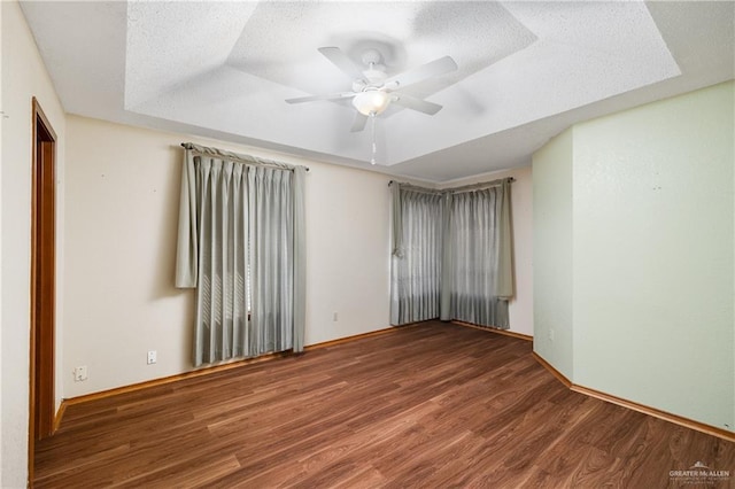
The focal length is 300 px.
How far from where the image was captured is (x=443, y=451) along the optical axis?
1.88m

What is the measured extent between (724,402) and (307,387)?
3.01 metres

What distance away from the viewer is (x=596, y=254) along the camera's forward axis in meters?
2.56

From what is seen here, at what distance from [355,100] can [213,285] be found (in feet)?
7.04

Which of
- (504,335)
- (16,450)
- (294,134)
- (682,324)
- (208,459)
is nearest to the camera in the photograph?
(16,450)

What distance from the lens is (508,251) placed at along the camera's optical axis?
4.19m

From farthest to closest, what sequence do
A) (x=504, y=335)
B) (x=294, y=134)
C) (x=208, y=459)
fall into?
(x=504, y=335)
(x=294, y=134)
(x=208, y=459)

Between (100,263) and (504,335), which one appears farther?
(504,335)

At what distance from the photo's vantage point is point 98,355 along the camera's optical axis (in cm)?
252

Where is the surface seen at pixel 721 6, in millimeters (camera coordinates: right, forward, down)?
(1683, 1437, -1132)

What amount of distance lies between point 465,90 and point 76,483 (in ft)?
12.4

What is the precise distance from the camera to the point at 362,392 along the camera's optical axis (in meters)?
2.66

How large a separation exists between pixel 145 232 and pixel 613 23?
3.75m

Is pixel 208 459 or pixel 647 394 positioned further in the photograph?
pixel 647 394

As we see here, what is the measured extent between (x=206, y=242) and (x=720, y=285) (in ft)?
13.2

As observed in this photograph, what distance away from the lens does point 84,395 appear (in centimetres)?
247

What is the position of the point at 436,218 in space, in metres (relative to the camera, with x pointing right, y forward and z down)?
(1.15, 4.99, -0.43)

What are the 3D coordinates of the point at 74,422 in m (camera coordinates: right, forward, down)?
(-2.10, 2.17, 1.28)

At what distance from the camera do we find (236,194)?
307 cm

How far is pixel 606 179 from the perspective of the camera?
8.18 feet

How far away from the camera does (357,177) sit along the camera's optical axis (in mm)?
4223

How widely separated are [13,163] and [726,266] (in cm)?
397

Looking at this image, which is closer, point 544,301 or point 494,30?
point 494,30
